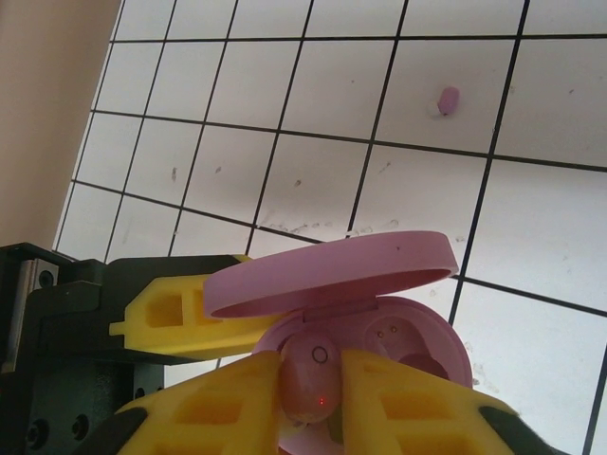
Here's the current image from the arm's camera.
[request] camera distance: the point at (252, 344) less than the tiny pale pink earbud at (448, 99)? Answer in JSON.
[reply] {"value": true}
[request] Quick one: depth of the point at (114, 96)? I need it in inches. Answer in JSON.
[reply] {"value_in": 19.6}
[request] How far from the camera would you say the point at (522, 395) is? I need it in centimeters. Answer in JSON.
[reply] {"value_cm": 26.7}
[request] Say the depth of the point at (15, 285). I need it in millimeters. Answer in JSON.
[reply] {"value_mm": 110}
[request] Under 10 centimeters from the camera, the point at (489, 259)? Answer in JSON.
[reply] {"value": false}
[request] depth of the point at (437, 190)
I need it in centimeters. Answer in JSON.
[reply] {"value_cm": 31.0}
